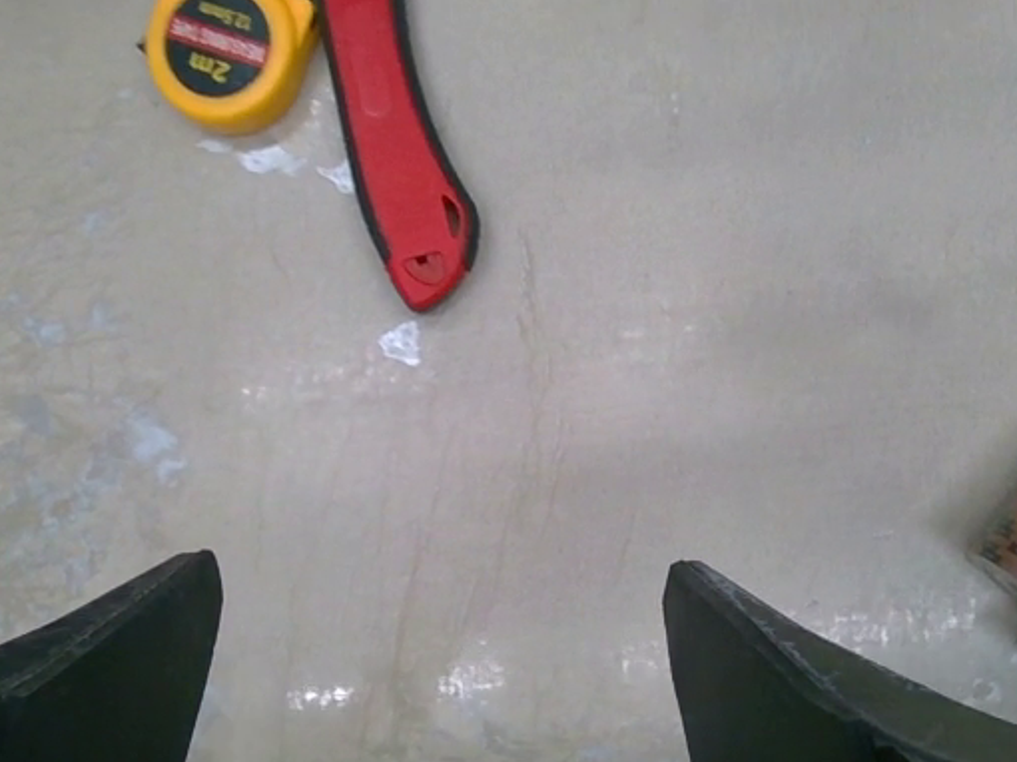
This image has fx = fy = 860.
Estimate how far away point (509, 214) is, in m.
0.332
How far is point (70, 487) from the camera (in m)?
0.351
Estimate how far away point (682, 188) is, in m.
0.327
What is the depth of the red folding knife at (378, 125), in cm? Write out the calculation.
True span ≈ 3.1 cm
Endpoints: (343, 137), (424, 110)
Span in the image = √((424 - 343)² + (137 - 110)²) = 85 px
Distance = focal length · true span / span in the image = 860 · 3.1 / 85 = 31.4 cm
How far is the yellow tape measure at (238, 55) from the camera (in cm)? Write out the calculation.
True span ≈ 5.8 cm
Endpoints: (152, 20), (300, 80)
Span in the image = √((300 - 152)² + (80 - 20)²) = 160 px
Distance = focal length · true span / span in the image = 860 · 5.8 / 160 = 31.2 cm
